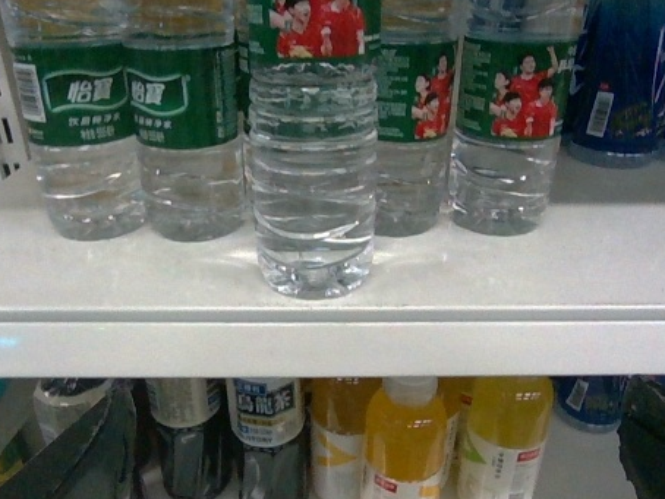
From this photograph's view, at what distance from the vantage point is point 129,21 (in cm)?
31.2

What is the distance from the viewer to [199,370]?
0.956 feet

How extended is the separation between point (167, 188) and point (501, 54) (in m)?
0.203

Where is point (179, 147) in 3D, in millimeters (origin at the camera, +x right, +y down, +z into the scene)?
(-86, -57, 328)

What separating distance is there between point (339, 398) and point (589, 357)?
230 millimetres

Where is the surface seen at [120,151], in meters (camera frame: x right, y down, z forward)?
(-0.126, -0.058, 0.346)

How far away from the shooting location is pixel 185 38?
30.9 cm

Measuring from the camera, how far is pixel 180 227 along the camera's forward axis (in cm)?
35.7

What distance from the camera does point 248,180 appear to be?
1.220ft

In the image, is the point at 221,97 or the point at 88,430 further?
the point at 221,97

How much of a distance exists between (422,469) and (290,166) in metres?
0.277

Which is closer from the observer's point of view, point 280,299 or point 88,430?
point 88,430

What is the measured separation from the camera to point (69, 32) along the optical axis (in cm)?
30.9

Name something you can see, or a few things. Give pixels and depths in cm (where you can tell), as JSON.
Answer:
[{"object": "shelf lip", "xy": [309, 346], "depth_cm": 29.3}, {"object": "water", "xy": [312, 94]}]

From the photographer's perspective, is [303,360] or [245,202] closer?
[303,360]

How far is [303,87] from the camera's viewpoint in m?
0.248

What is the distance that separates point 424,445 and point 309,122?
0.278m

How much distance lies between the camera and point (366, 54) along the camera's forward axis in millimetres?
250
